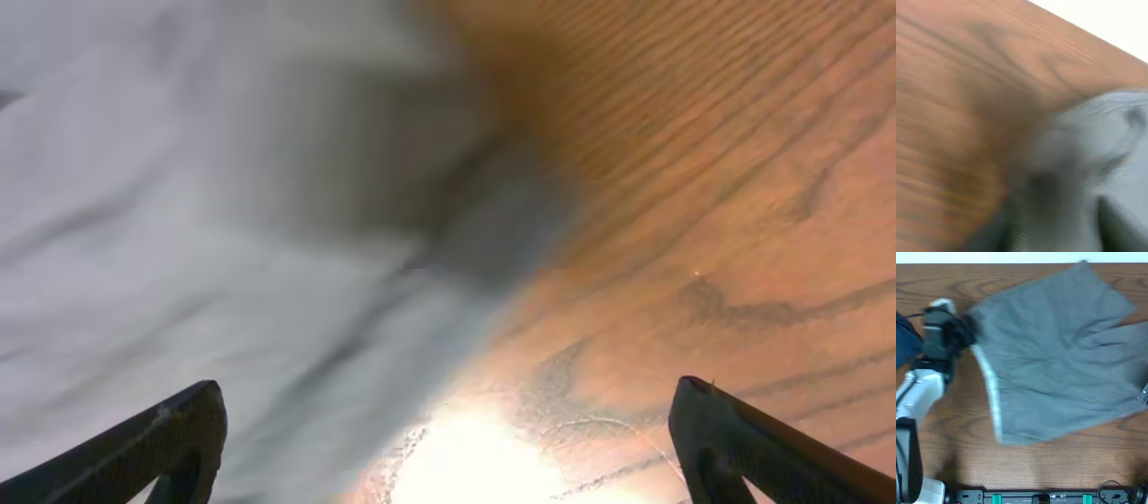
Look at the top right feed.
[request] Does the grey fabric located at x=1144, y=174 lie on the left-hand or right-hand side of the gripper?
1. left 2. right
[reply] 2. right
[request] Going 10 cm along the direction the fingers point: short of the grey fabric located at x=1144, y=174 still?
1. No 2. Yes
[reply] 2. Yes
